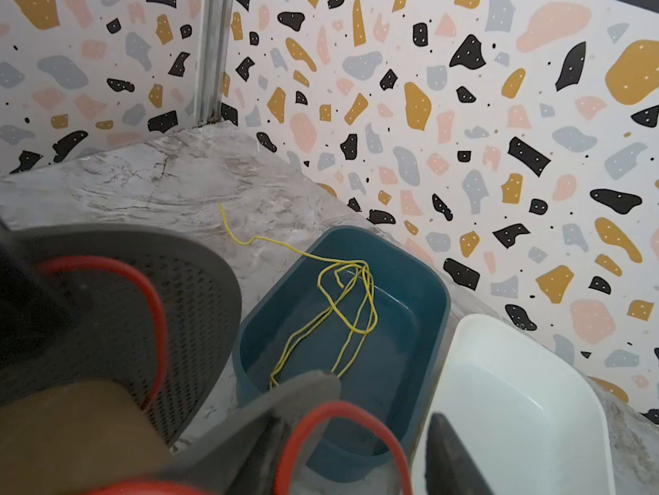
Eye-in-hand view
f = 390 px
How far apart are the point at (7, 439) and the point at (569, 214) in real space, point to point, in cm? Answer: The segment joining the point at (7, 439) and the point at (569, 214) has a length of 53.0 cm.
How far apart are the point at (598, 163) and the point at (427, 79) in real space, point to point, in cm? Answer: The segment joining the point at (598, 163) and the point at (427, 79) has a length of 23.0 cm.
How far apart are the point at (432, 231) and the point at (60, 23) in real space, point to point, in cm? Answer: The segment joining the point at (432, 231) and the point at (60, 23) has a length of 55.5 cm.
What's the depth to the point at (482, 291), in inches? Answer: The camera sees the point at (482, 291) at a depth of 22.7 in.
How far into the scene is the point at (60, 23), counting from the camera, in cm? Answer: In this image, the depth of the point at (60, 23) is roughly 49.0 cm.
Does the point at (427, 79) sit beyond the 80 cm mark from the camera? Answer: No
